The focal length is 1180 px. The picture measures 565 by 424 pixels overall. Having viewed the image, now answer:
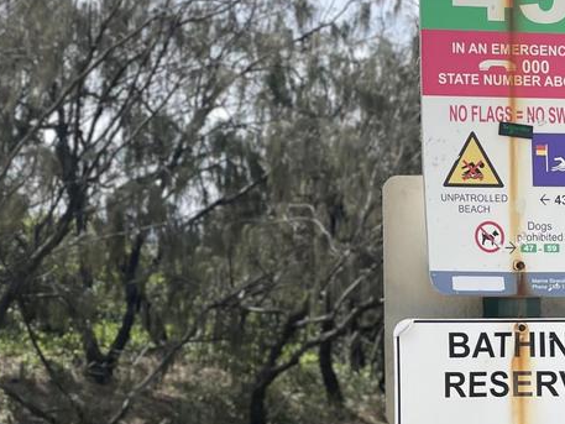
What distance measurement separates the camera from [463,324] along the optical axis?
2610mm

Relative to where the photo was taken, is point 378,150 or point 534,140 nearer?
point 534,140

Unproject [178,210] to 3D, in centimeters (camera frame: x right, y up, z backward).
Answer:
(-113, 1, -1281)

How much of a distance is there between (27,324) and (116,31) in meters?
3.88

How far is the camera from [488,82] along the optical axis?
8.65ft

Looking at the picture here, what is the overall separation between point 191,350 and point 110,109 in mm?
4105

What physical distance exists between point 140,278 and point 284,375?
3802mm

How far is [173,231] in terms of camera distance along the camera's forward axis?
12.8 metres

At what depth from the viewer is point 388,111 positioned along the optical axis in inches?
500

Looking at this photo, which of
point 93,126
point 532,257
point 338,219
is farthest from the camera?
point 338,219

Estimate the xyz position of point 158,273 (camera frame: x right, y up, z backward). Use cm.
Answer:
(-139, -69, -1319)

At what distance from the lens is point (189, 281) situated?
13.1 meters

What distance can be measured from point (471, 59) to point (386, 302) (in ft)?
1.96

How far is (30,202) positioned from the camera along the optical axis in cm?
1003

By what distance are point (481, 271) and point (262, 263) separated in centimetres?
1051

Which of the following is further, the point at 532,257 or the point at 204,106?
the point at 204,106

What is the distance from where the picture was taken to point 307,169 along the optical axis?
12.6 meters

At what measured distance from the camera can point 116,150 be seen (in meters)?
11.4

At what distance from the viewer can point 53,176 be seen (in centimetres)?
1027

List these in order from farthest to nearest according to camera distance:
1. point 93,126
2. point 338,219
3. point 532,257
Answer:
point 338,219, point 93,126, point 532,257

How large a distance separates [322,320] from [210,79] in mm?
3003

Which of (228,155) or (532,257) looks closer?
(532,257)

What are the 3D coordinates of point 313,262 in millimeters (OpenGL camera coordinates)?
(329, -549, -13001)
